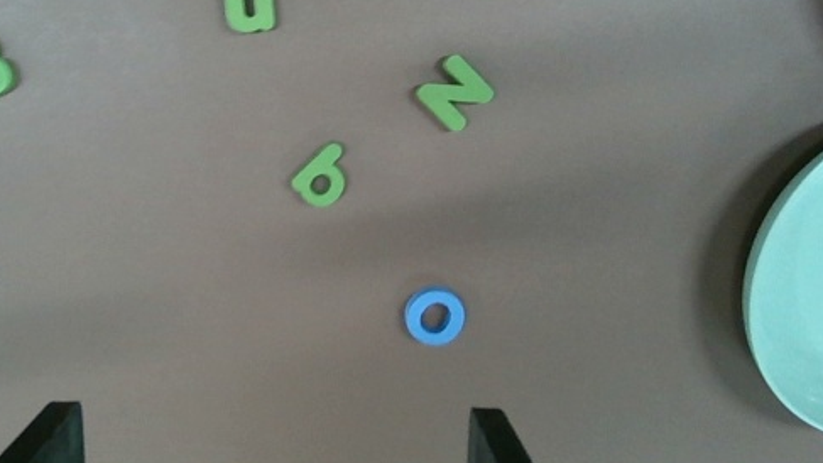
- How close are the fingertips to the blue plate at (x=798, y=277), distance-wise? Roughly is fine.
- Around 36 centimetres to the blue plate.
